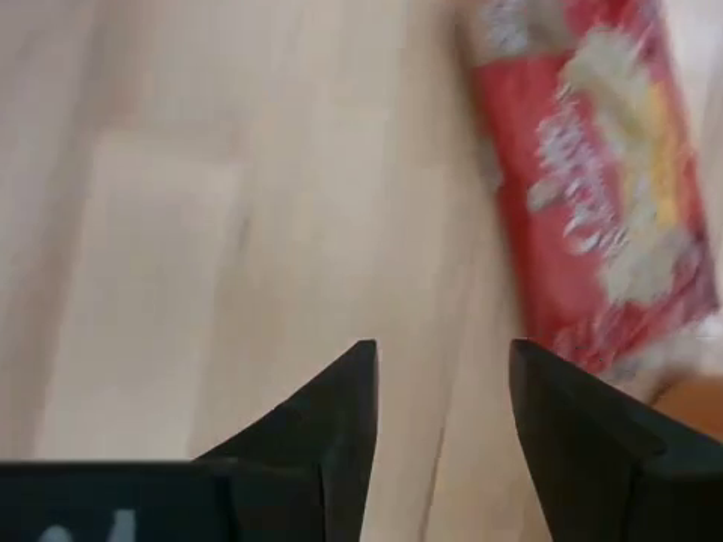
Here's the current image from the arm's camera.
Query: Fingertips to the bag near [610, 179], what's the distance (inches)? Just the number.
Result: 5.1
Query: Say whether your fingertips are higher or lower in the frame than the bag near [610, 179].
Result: lower
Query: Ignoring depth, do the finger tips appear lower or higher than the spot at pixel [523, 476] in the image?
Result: higher
